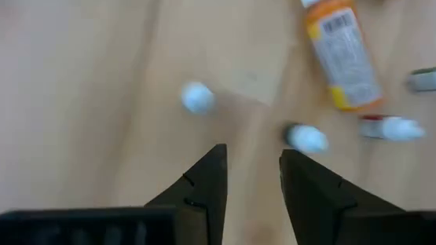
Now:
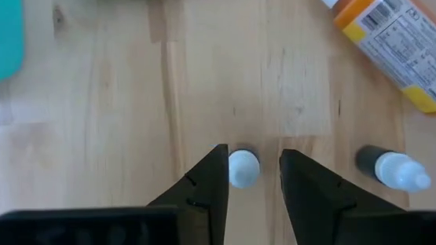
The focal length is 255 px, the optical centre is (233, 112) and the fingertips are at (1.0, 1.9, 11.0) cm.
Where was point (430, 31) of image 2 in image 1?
[361, 49]
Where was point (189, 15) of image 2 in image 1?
out of view
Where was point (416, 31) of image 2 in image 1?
[354, 46]
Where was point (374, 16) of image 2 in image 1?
[332, 25]
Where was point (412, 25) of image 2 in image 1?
[352, 41]
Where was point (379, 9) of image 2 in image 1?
[337, 21]
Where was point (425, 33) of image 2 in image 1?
[358, 50]
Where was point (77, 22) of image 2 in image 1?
out of view
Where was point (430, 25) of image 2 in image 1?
[362, 46]
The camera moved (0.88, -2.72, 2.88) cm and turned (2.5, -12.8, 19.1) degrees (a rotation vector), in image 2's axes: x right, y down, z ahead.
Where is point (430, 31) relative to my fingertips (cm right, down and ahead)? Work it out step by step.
Same point in image 1: (361, 49)
Lens distortion: small
With the camera's turn undone = (361, 49) rotated by (-2.5, 12.8, -19.1) degrees = (407, -1)
Shift in y = -1 − 31 = -32 px
Pixels from centre = -1 − 112 = -113 px
Depth = (focal length × move down − pixels from centre × move ahead) / shift = (255 × (-2.72) − (-113) × 2.88) / (-32) = (-693.6 − (-325.44)) / (-32) = -368.16 / (-32) = 11.5 cm
Right of the camera = (x − centre x) × depth / focal length = (430 − 233) × 11.5 / 255 = 8.9 cm
Down from the camera = (y − centre y) × depth / focal length = (31 − 112) × 11.5 / 255 = -3.7 cm
Offset = (right, down, depth) − fingertips = (8.9, -3.7, 11.5) − (1.0, 1.9, 11.0) = (7.9, -5.6, 0.5) cm
Between the fingers? no
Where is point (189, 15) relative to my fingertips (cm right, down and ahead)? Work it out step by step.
Same point in image 1: out of view, so can't triangulate
Depth by eye ≈ 16.1 cm
Right of the camera = (x − centre x) × depth / focal length = (189 − 233) × 16.1 / 255 = -2.8 cm
Down from the camera = (y − centre y) × depth / focal length = (15 − 112) × 16.1 / 255 = -6.1 cm
Offset = (right, down, depth) − fingertips = (-2.8, -6.1, 16.1) − (1.0, 1.9, 11.0) = (-3.8, -8.0, 5.1) cm
Between the fingers? no
